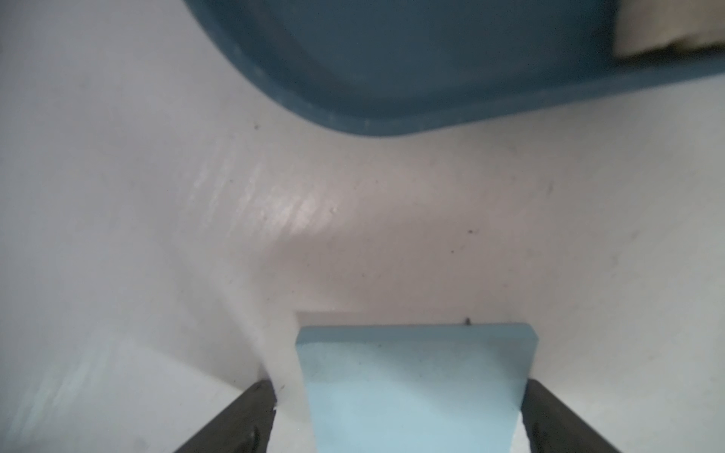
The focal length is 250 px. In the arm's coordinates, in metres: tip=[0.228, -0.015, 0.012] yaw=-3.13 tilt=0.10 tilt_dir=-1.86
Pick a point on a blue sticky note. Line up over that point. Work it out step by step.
Blue sticky note: pixel (415, 352)
Going straight down, the gripper lands at: (385, 387)
Offset right in the picture ≈ 0.010 m
Offset up in the picture ≈ 0.018 m
Picture right, in the arm's axes = (cos(yaw), sin(yaw)) = (cos(-3.13), sin(-3.13)) = (-1.000, -0.012)
Picture up, in the arm's axes = (-sin(yaw), cos(yaw)) = (0.012, -1.000)
Move = offset right × picture right + offset up × picture up = 0.010 × (-1.000, -0.012) + 0.018 × (0.012, -1.000) = (-0.010, -0.018) m
Target = tip + move = (0.228, -0.015) + (-0.010, -0.018) = (0.218, -0.033) m
Length of the move = √((-0.010)² + (-0.018)²) = 0.021 m
Already lined up (within 0.02 m)? 0.021 ≥ 0.02, so no
